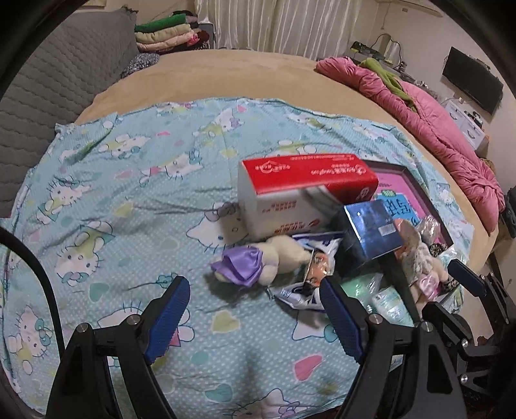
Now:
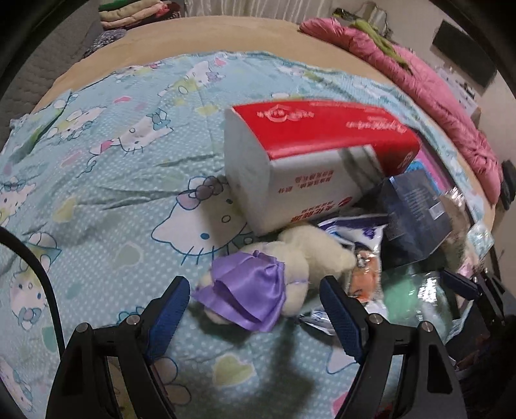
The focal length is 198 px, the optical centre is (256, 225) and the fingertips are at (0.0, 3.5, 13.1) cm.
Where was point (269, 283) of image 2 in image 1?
[252, 260]
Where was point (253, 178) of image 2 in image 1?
[250, 204]
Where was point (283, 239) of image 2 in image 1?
[267, 241]
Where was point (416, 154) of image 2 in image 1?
[374, 188]
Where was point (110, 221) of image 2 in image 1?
[157, 222]
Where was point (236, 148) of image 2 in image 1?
[243, 186]
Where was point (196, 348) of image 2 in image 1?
[205, 303]
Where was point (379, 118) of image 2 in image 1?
[342, 164]
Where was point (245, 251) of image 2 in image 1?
[243, 247]
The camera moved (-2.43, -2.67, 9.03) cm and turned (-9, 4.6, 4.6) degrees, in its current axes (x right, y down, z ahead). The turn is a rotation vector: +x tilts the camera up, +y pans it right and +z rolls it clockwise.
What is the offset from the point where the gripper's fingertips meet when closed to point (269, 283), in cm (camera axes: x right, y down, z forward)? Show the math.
In image 1: (252, 260)
Lens distortion: small
Without the rotation = (252, 260) rotated by (9, -4.6, -4.6) degrees = (238, 229)
Parallax in y = 229 - 283 = -54 px
Pixels from centre = 229 - 225 = 4 px
Depth = (focal length * move down - pixels from centre * move ahead) / parallax = (198 * (-2.67) - 4 * 9.03) / (-54) = (-528.66 - 36.12) / (-54) = -564.78 / (-54) = 10.5 cm
Right of the camera = (x - centre x) * depth / focal length = (269 - 256) * 10.5 / 198 = 0.7 cm
Down from the camera = (y - centre y) * depth / focal length = (283 - 225) * 10.5 / 198 = 3.1 cm
From the fingertips = (right, down, depth) - fingertips = (0.7, 3.1, 10.5) - (0.0, 3.5, 13.1) = (0.7, -0.4, -2.6) cm
Between the fingers? yes
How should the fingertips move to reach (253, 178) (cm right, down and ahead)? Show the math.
In image 1: (250, 204)
Lens distortion: small
Without the rotation = (250, 204) rotated by (9, -4.6, -4.6) degrees = (231, 173)
Parallax in x = 231 - 253 = -22 px
Pixels from centre = 231 - 256 = -25 px
Depth = (focal length * move right - pixels from centre * move ahead) / parallax = (198 * (-2.43) - (-25) * 9.03) / (-22) = (-481.14 - (-225.75)) / (-22) = -255.39 / (-22) = 11.6 cm
Right of the camera = (x - centre x) * depth / focal length = (253 - 256) * 11.6 / 198 = -0.2 cm
Down from the camera = (y - centre y) * depth / focal length = (178 - 225) * 11.6 / 198 = -2.8 cm
From the fingertips = (right, down, depth) - fingertips = (-0.2, -2.8, 11.6) - (0.0, 3.5, 13.1) = (-0.2, -6.3, -1.5) cm
Between the fingers? no
